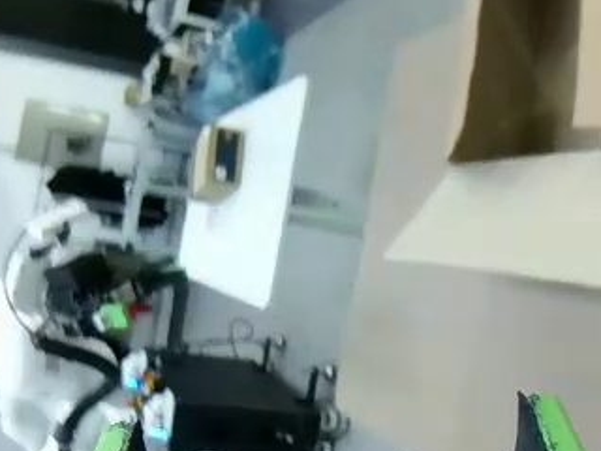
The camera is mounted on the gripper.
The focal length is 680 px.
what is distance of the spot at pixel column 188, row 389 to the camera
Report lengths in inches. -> 109.0 in
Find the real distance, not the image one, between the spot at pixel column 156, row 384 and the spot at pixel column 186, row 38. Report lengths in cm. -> 371.9 cm
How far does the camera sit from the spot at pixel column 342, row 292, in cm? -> 312.2 cm
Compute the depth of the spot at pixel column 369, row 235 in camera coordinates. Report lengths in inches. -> 42.4 in
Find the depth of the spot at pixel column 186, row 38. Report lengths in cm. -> 570.1 cm
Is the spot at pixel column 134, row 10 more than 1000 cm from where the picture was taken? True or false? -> False
